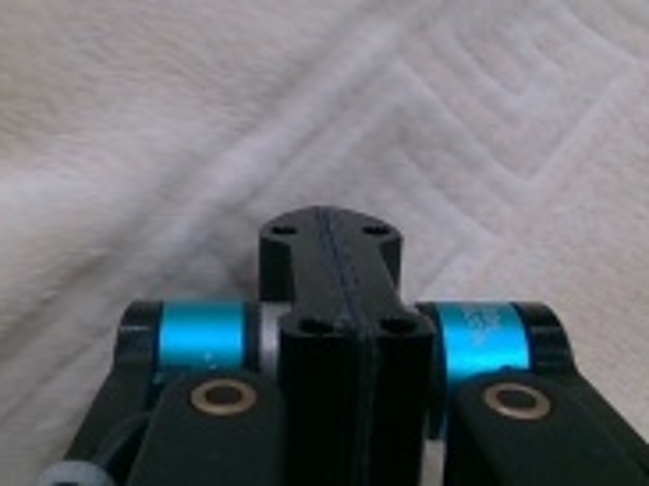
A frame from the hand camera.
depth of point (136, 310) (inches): 3
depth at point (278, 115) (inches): 5
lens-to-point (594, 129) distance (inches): 6
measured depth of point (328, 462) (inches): 3
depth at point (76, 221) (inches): 5
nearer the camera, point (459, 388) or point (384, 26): point (459, 388)
